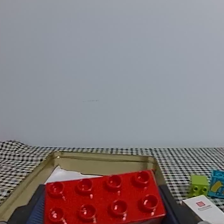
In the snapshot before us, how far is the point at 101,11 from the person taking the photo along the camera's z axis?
0.461m

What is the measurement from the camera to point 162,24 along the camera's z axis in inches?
18.45

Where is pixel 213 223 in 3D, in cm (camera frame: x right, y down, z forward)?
(11.4, 11.7, 16.7)

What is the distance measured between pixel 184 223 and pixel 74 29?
1.618 ft

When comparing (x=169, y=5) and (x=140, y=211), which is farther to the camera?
(x=169, y=5)

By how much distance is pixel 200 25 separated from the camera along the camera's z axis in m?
0.468

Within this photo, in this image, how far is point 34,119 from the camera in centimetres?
50.0

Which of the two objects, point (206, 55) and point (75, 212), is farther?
point (206, 55)

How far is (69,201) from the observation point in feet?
0.280

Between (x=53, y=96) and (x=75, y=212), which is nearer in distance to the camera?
(x=75, y=212)

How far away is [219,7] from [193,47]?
0.171m

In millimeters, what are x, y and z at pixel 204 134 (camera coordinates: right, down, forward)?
(268, 58, 517)

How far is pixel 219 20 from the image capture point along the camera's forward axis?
0.463m

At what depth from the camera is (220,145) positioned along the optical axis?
20.60 inches

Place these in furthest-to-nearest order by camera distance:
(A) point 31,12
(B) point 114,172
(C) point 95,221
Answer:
(A) point 31,12 → (B) point 114,172 → (C) point 95,221

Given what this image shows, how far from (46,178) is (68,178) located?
0.039 metres

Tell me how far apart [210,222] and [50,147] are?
426mm

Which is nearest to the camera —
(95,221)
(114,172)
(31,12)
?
(95,221)

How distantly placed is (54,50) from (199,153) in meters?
0.462

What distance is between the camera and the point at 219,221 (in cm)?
16.8

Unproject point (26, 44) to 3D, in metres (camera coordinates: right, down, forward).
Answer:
(-0.225, -0.188, 0.467)

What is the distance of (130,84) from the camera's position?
494 millimetres

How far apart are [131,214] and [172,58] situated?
1.547 ft
